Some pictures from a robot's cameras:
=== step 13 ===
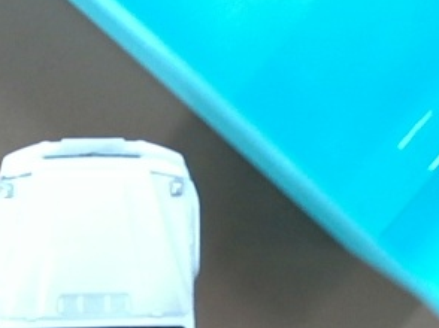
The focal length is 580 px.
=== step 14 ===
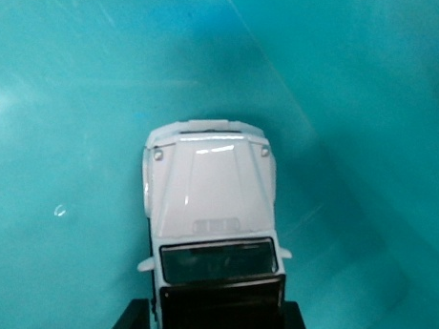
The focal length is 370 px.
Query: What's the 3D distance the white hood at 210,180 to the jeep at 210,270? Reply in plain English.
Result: That's roughly 1.2 in.
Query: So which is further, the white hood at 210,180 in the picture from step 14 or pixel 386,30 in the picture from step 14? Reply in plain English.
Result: The white hood at 210,180 in the picture from step 14 is further away.
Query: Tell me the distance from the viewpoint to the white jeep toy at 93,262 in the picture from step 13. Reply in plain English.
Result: Its depth is about 5.0 in.
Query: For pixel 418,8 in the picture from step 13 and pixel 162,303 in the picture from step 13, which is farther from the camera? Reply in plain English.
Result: I'd go with pixel 418,8 in the picture from step 13.
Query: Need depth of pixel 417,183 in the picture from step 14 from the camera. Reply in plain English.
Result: It's about 5.0 in away.
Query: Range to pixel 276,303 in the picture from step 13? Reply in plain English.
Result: That's 11.9 in.
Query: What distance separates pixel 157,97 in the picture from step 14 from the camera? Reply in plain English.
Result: Depth: 6.3 in.
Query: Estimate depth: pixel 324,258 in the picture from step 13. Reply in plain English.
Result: I'd say 12.1 in.
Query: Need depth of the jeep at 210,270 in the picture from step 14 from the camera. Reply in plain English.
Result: 4.8 in from the camera.
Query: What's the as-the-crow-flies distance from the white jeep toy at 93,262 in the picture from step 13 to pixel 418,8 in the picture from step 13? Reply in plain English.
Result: Just about 9.6 in.
